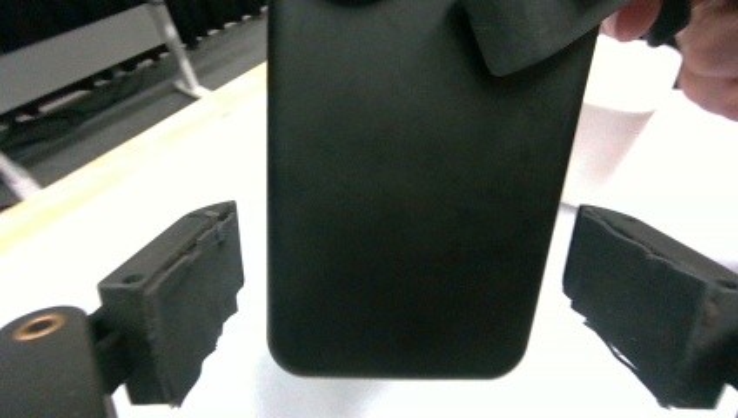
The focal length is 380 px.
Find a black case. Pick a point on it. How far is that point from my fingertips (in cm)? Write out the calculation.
Where the fingertips would meet: pixel (401, 234), depth ≈ 11.4 cm
Black case: pixel (422, 143), depth ≈ 7.8 cm
Forward = object depth − fingertip depth = 7.8 − 11.4 = -3.6 cm
Right of the fingertips ≈ 0.1 cm
Down from the fingertips ≈ -2.1 cm
Distance = √(forward² + right² + down²) = √((-3.6)² + 0.1² + (-2.1)²) = 4.2 cm
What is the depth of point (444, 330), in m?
0.104
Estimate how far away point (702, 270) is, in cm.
6.5
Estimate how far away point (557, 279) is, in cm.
25.8
